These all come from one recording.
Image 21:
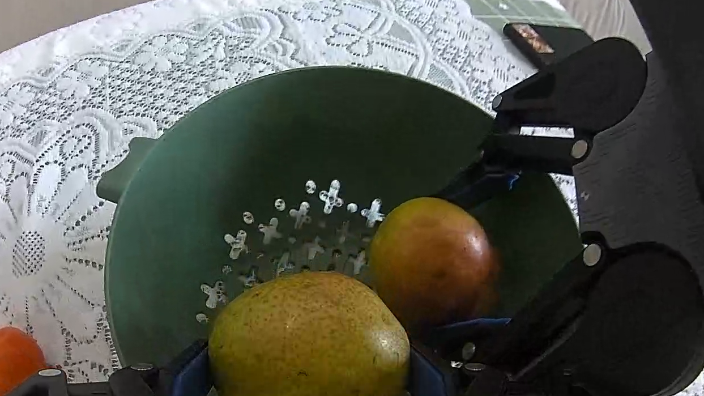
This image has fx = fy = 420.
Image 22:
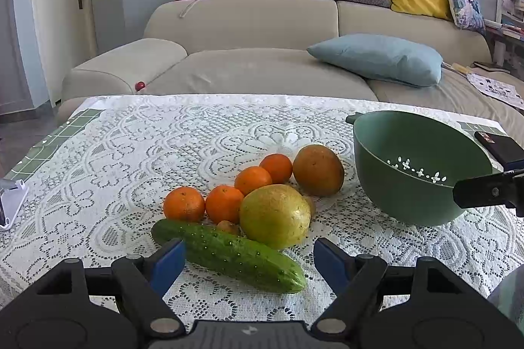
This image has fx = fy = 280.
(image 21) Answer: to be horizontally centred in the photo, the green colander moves right.
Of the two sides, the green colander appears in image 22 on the right.
